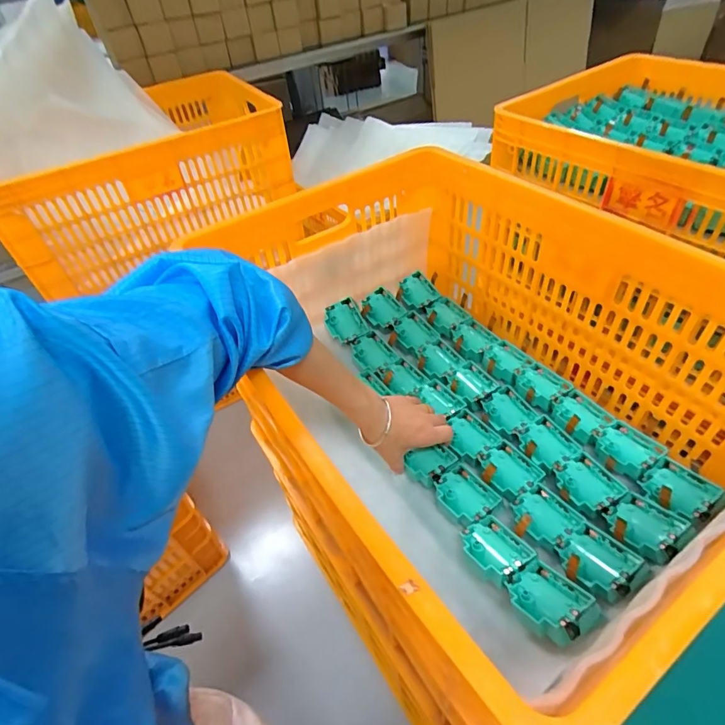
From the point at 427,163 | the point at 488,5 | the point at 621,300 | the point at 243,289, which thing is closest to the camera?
the point at 243,289

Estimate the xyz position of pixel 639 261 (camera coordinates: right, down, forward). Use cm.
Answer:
(33.3, -12.2, 54.5)

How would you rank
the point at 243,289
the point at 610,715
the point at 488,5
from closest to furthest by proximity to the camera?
the point at 610,715, the point at 243,289, the point at 488,5

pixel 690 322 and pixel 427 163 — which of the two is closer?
pixel 690 322

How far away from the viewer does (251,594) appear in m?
1.095

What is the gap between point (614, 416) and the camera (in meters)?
0.654

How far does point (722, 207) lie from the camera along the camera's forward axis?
0.632 meters

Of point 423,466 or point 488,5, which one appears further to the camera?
point 488,5

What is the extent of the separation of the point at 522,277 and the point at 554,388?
7.09 inches

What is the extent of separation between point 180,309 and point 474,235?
1.835 ft

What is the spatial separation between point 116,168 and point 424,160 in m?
0.604

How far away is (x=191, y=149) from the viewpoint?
36.29 inches

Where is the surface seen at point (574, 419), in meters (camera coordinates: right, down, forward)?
(0.301, 0.081, 0.642)

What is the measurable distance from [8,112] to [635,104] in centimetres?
124.0

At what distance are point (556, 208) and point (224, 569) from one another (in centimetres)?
106.5

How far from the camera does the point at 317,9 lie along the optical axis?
1.402 meters

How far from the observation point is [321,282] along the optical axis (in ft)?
2.536

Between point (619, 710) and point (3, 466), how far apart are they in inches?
12.26

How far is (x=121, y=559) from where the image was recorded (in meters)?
0.283

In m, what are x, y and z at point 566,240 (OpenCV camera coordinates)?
(0.274, -0.164, 0.611)

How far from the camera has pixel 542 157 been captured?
817 millimetres

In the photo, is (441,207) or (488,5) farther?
(488,5)

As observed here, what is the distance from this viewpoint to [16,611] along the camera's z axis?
0.198 m
